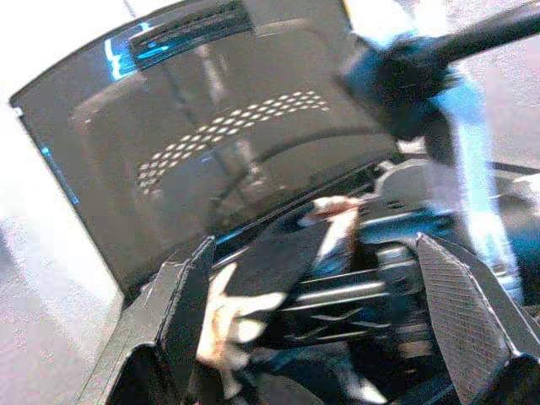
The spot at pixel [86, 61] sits 0.388 metres from the camera.
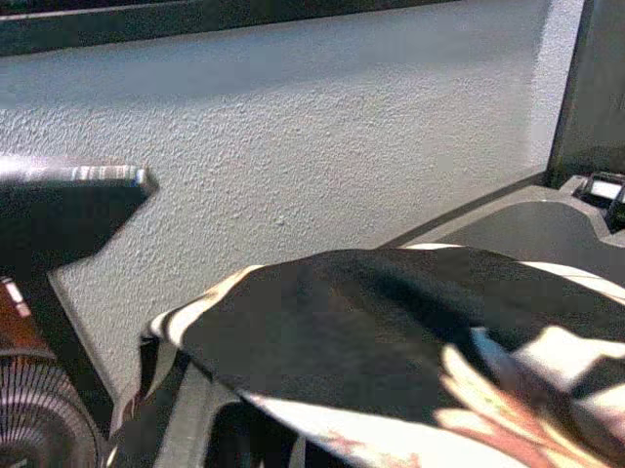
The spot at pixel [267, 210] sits 0.410 metres from the camera.
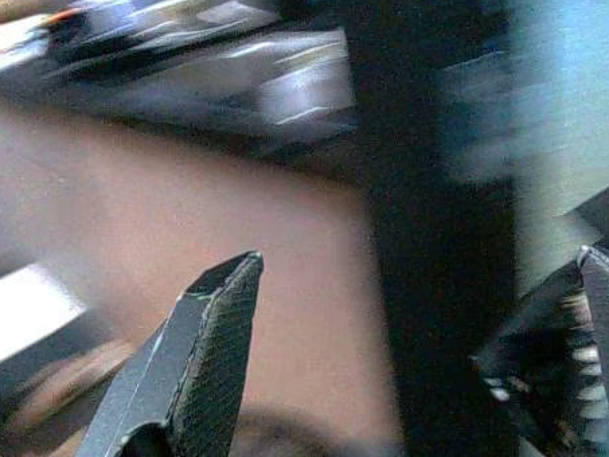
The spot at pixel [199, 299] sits 0.089 metres from the camera.
